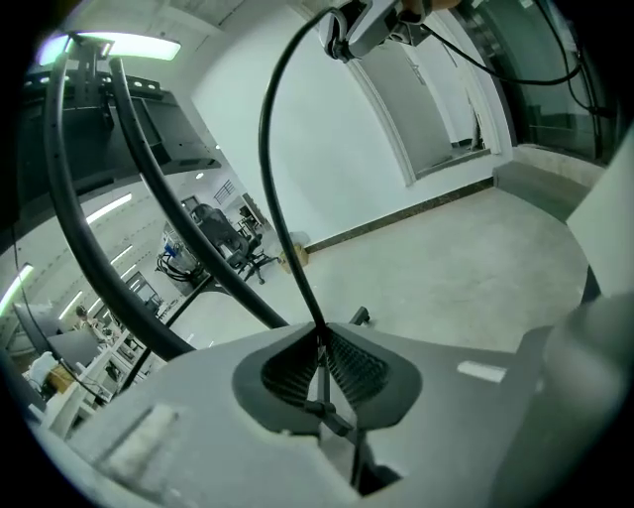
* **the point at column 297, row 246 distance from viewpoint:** 61.0 in
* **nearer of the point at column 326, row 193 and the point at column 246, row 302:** the point at column 246, row 302
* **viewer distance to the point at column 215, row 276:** 11.9 in
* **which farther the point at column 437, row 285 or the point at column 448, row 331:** the point at column 437, row 285
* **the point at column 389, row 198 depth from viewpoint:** 46.2 in
